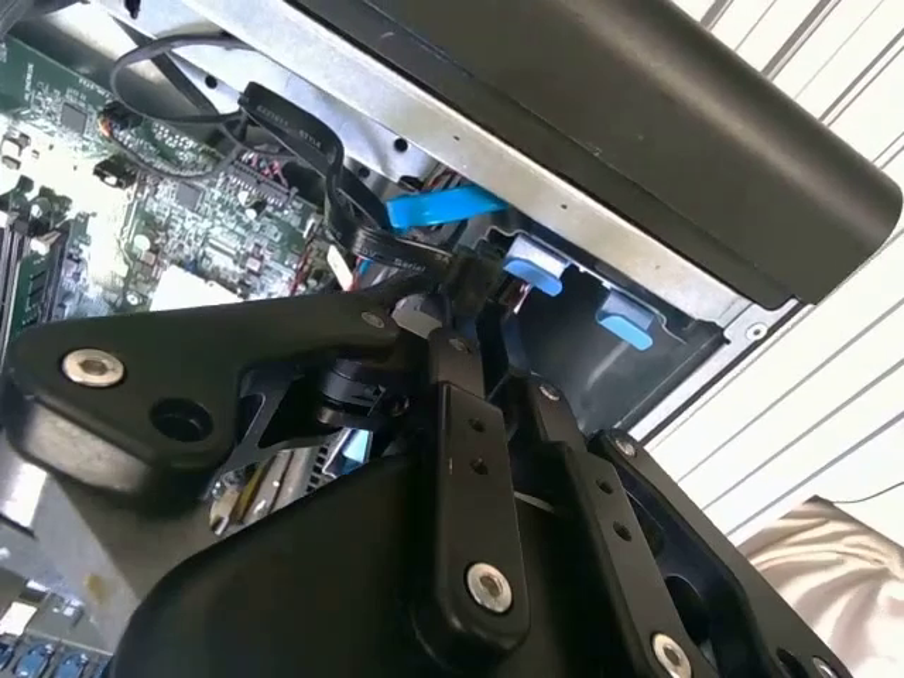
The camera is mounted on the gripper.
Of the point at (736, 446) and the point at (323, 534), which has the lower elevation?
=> point at (736, 446)
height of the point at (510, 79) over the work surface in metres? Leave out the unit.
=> 0.161
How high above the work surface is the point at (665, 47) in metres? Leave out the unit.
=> 0.155
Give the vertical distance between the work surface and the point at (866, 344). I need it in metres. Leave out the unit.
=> 0.000
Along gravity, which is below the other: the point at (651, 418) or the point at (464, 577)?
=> point at (651, 418)
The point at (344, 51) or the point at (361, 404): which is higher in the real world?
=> point at (361, 404)
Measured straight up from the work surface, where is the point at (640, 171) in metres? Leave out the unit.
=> 0.162
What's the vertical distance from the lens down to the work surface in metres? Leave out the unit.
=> 0.283
